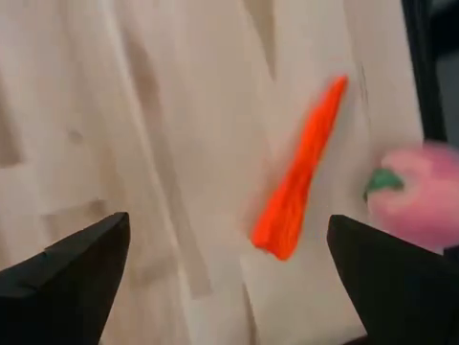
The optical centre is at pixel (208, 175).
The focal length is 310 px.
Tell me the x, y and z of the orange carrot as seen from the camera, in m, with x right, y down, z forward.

(0.072, 0.006, 0.248)

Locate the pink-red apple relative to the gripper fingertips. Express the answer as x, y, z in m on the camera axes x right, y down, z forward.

(0.147, -0.007, 0.111)

